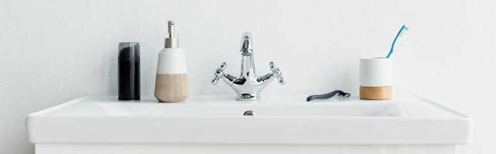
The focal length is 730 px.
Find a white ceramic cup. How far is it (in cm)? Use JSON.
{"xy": [376, 72], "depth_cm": 168.9}
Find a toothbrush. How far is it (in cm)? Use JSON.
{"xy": [400, 34], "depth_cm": 171.7}
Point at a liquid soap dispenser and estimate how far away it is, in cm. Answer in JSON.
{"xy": [172, 71], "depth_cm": 165.9}
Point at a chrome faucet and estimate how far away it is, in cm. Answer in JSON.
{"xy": [248, 74], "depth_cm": 171.4}
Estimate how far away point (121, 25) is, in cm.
177.4
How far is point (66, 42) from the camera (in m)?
1.773
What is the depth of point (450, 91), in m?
1.811
